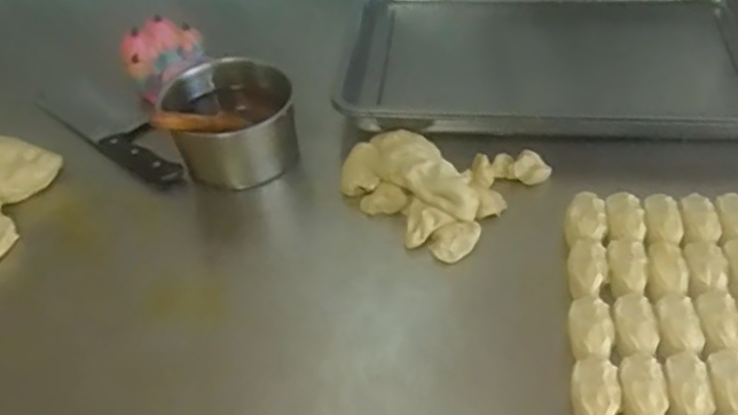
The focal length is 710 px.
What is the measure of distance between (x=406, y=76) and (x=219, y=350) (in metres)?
0.68

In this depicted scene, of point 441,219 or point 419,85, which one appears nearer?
point 441,219

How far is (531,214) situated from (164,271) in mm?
451

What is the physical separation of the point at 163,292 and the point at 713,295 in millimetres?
622

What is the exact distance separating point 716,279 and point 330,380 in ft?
1.31

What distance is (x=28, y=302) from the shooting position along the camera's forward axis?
0.92 meters

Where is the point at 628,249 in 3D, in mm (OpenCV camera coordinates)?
(271, 43, 716)

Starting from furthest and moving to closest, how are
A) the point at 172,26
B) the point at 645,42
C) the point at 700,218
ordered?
the point at 645,42 → the point at 172,26 → the point at 700,218

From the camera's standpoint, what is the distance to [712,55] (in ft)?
4.16

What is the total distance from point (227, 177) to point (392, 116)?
222 mm

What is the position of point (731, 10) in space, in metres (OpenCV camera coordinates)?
(0.569, -0.310, 1.076)

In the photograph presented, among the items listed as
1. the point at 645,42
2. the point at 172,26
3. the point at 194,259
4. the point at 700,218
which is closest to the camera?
the point at 700,218

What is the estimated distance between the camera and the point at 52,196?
3.218 ft

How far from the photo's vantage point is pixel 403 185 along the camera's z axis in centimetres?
82.0

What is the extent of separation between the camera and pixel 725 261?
694 millimetres

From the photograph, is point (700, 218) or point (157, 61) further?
point (157, 61)

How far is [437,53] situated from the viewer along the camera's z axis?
1284 mm

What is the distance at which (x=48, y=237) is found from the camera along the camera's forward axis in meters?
0.94

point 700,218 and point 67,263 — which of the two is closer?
point 700,218

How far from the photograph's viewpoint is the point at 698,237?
0.73 meters

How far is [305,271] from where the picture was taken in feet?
2.80

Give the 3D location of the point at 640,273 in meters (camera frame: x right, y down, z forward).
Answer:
(0.273, 0.066, 0.688)

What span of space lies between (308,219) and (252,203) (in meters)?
0.09
